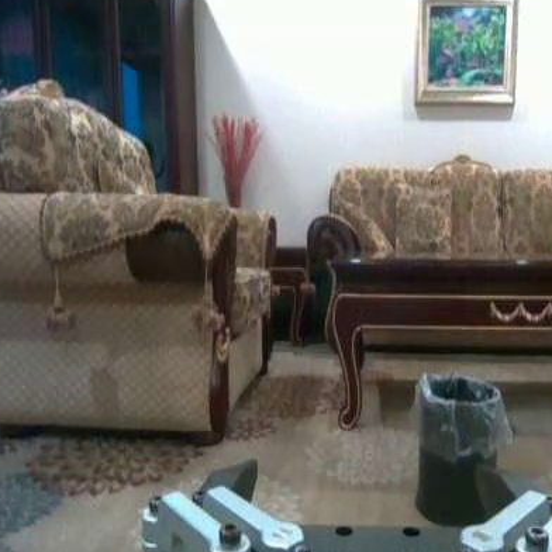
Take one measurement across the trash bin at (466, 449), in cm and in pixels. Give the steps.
Real size ≈ 19.8 cm
Edges: (420, 449), (497, 449)
Size in pixels = 497 − 420 = 77 px
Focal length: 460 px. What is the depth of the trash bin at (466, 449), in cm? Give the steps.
Depth = focal length × real size ÷ size in pixels = 460 × 19.8 ÷ 77 = 118.3 cm
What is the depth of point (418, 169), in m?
3.461
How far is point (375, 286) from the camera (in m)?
1.753
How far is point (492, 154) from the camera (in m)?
3.645
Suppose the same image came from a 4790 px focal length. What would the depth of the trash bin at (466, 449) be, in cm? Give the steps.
Depth = focal length × real size ÷ size in pixels = 4790 × 19.8 ÷ 77 = 1231.7 cm
